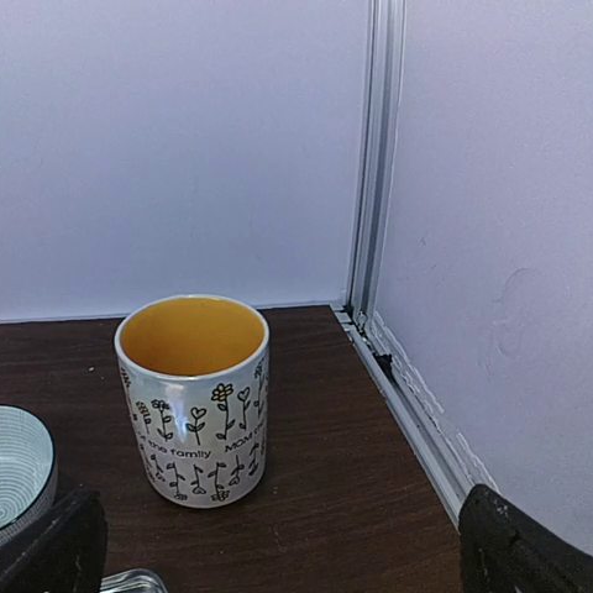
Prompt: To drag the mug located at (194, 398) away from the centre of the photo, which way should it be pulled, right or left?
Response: left

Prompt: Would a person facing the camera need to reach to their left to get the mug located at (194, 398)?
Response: no

